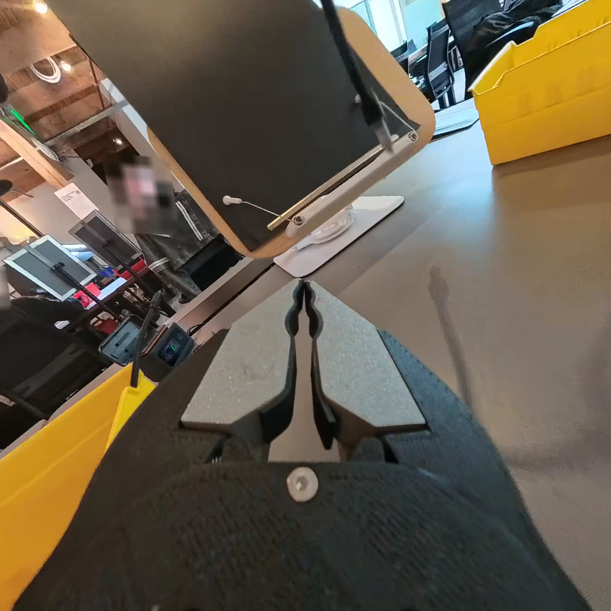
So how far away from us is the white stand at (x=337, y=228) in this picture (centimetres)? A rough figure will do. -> Around 45 cm.
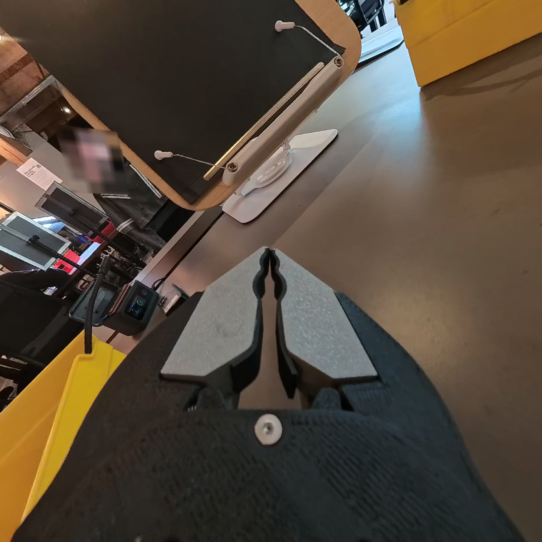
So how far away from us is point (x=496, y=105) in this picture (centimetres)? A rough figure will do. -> Around 21 cm.
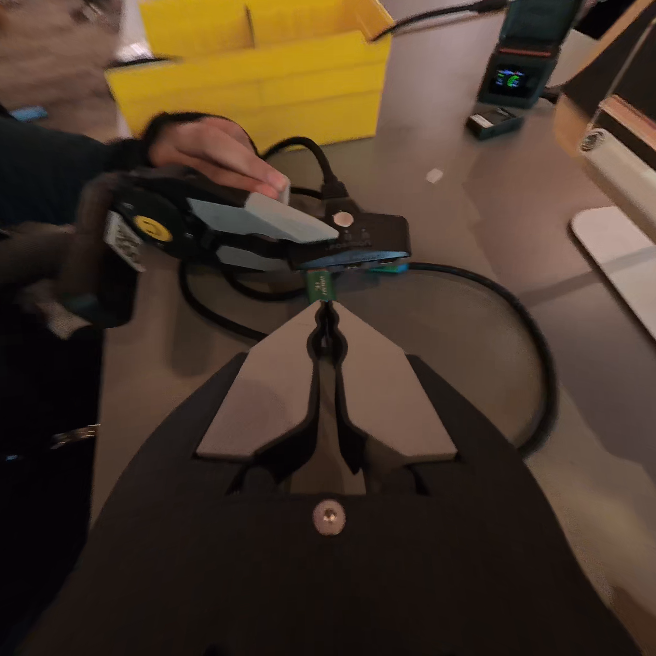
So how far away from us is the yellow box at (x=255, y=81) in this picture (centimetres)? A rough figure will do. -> Around 28 cm.
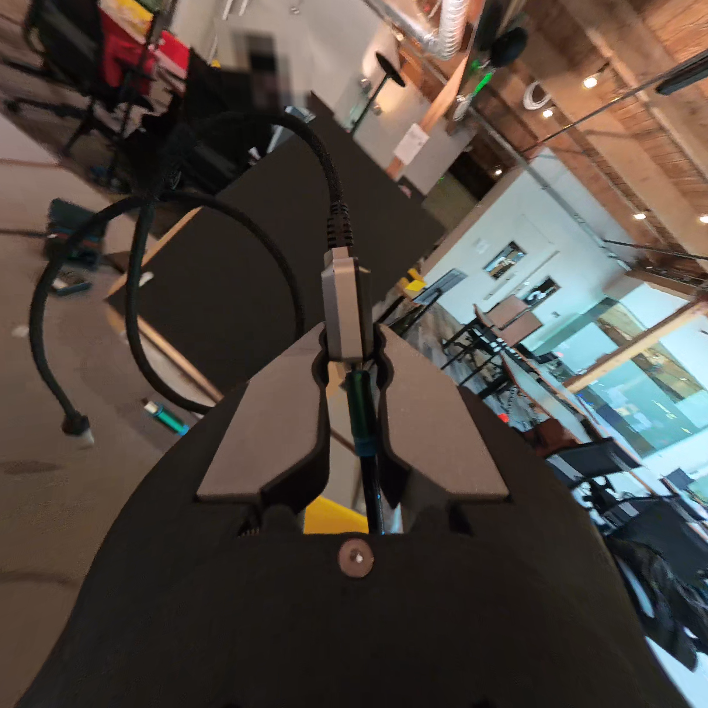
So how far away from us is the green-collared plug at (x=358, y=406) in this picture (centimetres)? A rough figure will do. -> Around 11 cm.
